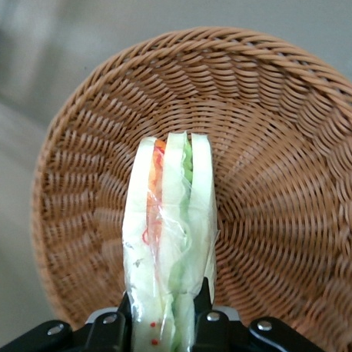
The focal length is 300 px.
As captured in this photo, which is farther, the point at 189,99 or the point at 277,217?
the point at 189,99

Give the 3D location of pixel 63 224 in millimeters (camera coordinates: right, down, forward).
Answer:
(-104, 46, 280)

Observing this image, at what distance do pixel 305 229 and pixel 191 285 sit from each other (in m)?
0.145

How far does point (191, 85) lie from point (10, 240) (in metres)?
0.274

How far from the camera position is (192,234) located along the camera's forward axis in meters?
0.133

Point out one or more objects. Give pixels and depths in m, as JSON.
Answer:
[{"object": "basket", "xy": [309, 194], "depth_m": 0.231}, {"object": "sandwich", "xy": [169, 234], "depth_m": 0.133}]

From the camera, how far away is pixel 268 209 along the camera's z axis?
241 mm

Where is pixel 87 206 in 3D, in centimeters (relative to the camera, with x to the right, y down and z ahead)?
(-8.6, 3.1, 29.4)

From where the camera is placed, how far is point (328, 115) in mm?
197

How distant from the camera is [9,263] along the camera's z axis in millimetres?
354

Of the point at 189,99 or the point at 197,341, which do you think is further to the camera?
the point at 189,99

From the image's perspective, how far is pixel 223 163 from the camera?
253 mm

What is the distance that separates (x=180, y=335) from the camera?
0.374 feet

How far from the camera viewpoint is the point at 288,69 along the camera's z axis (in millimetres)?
191

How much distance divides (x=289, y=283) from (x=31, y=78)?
1.084 ft

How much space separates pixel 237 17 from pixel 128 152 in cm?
15.3

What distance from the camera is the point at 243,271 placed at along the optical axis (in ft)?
0.821
